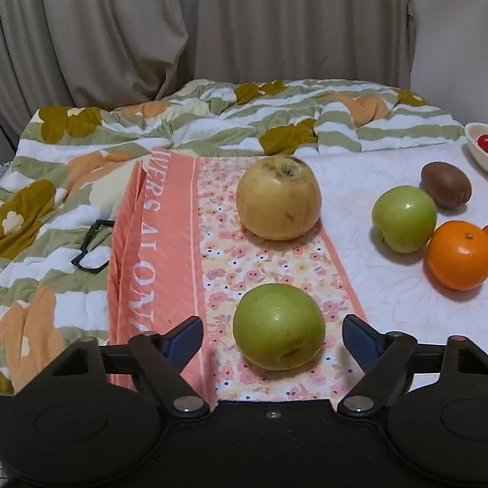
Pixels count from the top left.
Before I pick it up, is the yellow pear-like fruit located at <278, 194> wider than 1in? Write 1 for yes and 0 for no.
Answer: 1
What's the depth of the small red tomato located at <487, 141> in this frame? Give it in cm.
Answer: About 33.7cm.
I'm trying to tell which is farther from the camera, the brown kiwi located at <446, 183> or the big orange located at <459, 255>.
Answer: The brown kiwi.
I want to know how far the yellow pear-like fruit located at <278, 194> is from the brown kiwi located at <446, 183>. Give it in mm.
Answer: About 173mm.
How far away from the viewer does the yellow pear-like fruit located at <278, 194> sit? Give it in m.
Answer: About 0.208m.
